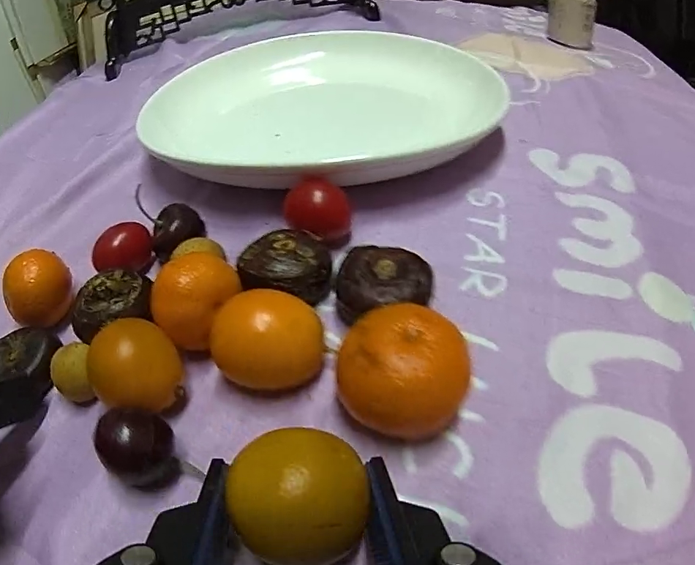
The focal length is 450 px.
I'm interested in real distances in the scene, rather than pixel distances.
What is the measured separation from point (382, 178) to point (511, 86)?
223mm

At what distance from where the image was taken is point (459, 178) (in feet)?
0.83

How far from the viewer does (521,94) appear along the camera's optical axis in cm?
34.8

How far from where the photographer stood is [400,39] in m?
0.36

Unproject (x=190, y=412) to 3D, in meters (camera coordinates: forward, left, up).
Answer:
(0.154, 0.058, -0.047)

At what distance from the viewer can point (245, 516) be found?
9.2cm

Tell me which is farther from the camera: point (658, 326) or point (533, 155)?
point (533, 155)

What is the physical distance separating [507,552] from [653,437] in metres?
0.07

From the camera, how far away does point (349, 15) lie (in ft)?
1.96

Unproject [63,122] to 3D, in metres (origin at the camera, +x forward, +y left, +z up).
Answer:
(0.408, 0.306, 0.194)

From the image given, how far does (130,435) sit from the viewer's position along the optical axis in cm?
11.9

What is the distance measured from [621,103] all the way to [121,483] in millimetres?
466

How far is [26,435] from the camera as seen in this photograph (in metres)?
0.14

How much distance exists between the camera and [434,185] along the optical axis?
25.0 cm

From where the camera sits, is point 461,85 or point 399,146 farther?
point 461,85

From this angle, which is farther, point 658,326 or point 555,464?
point 658,326

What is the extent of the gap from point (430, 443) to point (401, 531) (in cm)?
6.5
